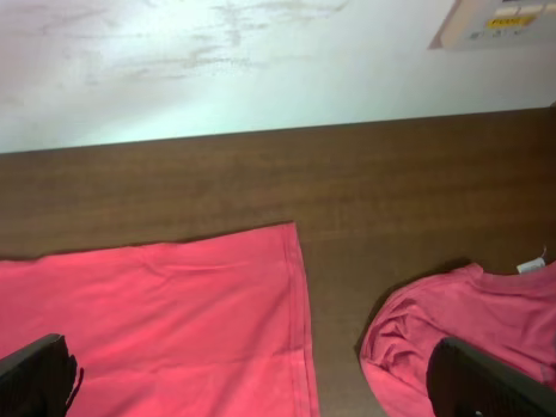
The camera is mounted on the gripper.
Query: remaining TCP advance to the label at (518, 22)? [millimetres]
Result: Estimated 299 mm.
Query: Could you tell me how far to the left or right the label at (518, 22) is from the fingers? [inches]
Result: 9.0 in to the right, more or less.
